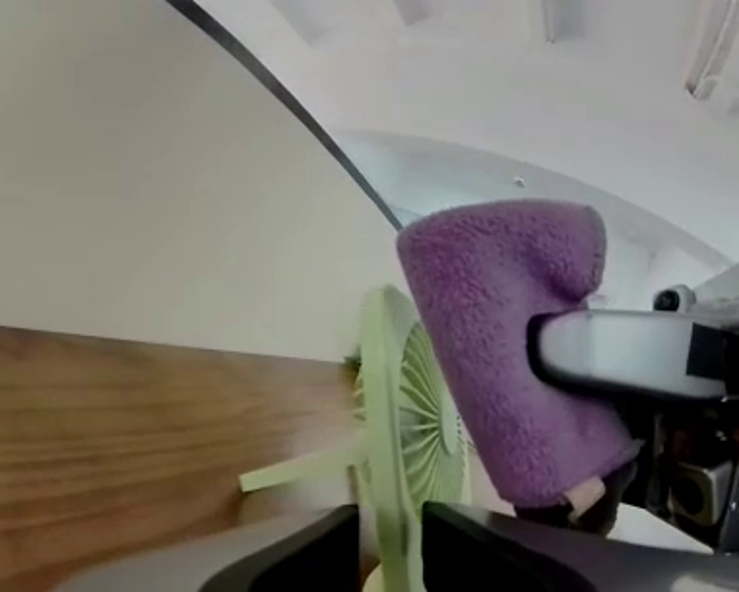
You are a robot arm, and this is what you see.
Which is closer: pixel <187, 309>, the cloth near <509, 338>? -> the cloth near <509, 338>
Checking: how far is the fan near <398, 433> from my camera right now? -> about 0.104 m
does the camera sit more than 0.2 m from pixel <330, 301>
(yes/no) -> yes
